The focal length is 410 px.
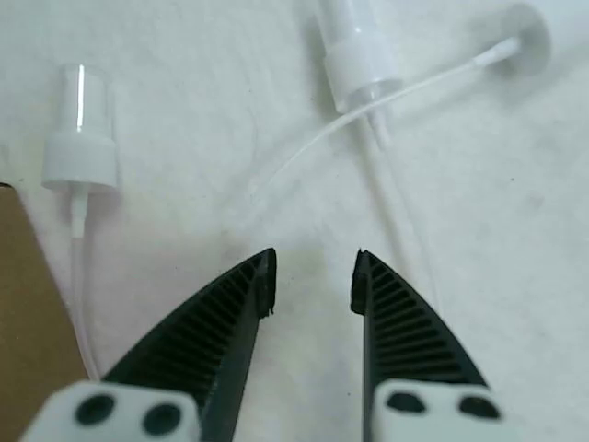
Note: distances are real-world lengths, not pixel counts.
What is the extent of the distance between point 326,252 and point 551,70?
0.104 m

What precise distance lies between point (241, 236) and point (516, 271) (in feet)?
0.322

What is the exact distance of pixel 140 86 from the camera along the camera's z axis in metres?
0.162

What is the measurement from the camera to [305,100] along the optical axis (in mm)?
156

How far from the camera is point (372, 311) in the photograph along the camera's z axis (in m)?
0.106

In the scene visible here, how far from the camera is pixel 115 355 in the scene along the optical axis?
0.155m

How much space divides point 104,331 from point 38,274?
31 millimetres

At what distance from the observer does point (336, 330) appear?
5.85 inches

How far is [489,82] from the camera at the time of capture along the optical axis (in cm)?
15.0

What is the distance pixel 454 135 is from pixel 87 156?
0.127 meters

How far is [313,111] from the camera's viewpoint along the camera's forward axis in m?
0.155

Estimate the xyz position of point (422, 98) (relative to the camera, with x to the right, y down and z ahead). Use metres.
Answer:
(0.043, -0.045, 0.152)

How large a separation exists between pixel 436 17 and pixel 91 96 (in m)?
0.128

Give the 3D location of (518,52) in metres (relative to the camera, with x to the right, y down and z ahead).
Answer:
(0.074, -0.058, 0.143)

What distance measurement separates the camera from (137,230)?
15.7 cm

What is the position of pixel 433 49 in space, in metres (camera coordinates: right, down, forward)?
(0.048, -0.063, 0.153)

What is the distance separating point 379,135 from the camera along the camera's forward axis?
149 millimetres

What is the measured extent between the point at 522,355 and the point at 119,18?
196 millimetres
